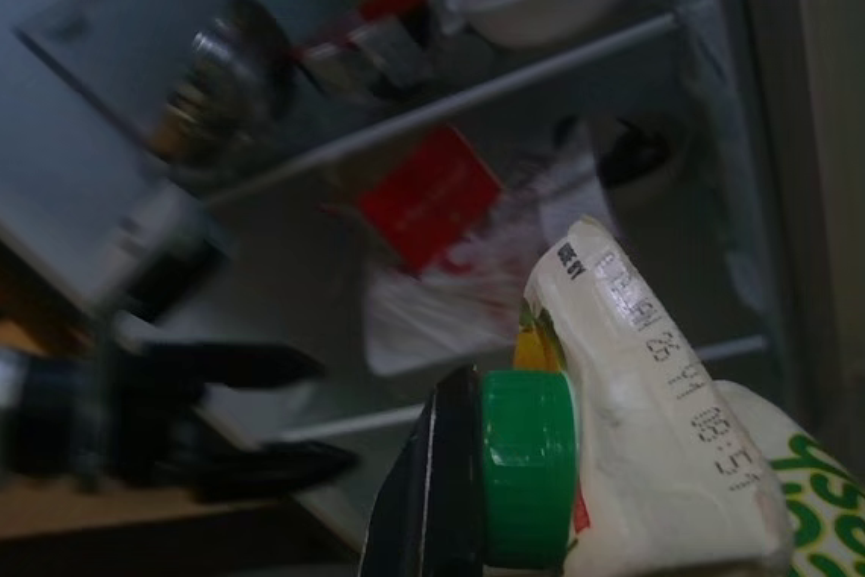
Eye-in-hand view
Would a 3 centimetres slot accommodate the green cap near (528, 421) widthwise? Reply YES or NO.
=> YES
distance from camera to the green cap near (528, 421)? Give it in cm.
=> 7.6
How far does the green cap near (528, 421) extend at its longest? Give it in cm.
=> 2.4
